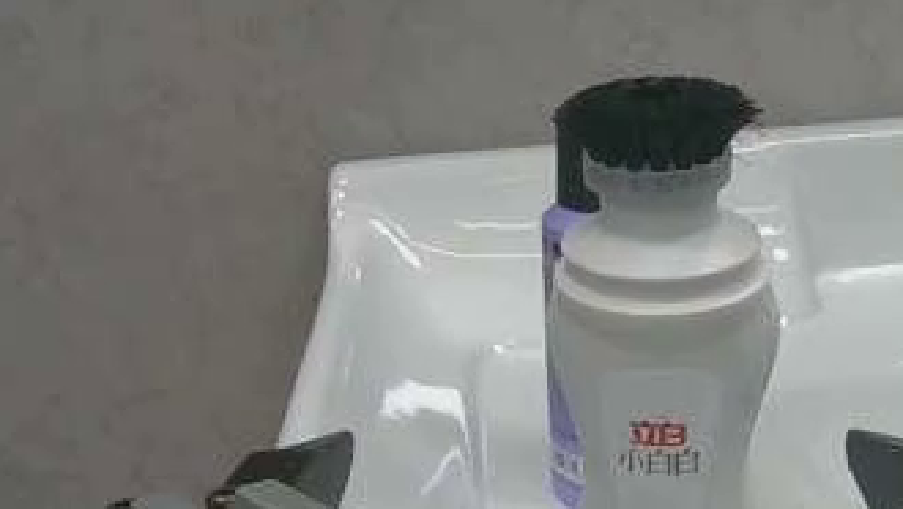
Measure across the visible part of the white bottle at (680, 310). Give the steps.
True size ≈ 4.1 cm
Opposite edges: (548, 310), (778, 310)
Size in pixels = 778 - 548 = 230 px
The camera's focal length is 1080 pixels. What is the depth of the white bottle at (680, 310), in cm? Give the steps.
Distance = focal length * true size / size in pixels = 1080 * 4.1 / 230 = 19.3 cm
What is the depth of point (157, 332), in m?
0.520
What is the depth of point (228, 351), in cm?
52.7
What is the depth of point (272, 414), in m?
0.541
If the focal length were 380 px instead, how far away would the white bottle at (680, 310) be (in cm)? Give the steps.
Distance = focal length * true size / size in pixels = 380 * 4.1 / 230 = 6.8 cm
